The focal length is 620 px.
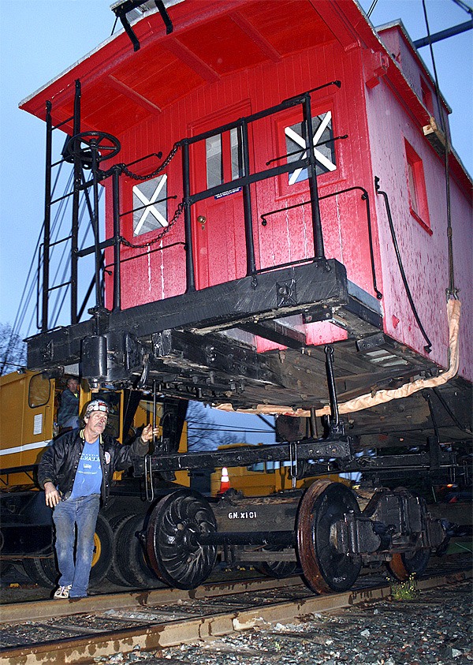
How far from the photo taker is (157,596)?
6211mm

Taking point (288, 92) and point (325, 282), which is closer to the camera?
point (325, 282)

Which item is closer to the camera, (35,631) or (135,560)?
(35,631)

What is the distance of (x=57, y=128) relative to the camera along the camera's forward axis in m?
6.36

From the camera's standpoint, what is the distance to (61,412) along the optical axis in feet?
27.7

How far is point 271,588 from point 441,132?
5.65 m

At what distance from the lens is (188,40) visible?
568 centimetres

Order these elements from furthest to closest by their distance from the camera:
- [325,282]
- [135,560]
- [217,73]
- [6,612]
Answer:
[135,560], [217,73], [6,612], [325,282]

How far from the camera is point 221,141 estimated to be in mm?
6336

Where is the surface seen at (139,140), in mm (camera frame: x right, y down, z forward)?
(-1064, -2119, 6809)

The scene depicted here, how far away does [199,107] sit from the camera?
6.39 m

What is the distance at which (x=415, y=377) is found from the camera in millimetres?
6324

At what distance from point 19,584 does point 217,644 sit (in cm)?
619

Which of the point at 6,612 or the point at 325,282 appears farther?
the point at 6,612

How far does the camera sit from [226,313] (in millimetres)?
4426

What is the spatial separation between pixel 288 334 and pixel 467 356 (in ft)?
11.5

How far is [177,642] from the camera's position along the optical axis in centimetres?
415

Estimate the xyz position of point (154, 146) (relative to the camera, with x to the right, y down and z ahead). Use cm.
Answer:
(-88, -200, 664)

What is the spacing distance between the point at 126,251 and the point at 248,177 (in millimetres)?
2454

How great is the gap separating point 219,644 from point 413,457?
416 centimetres

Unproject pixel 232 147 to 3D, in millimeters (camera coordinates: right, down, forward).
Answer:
(-44, -1882, 6305)

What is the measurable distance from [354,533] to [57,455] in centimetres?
284

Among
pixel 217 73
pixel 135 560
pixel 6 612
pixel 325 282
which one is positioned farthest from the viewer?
pixel 135 560
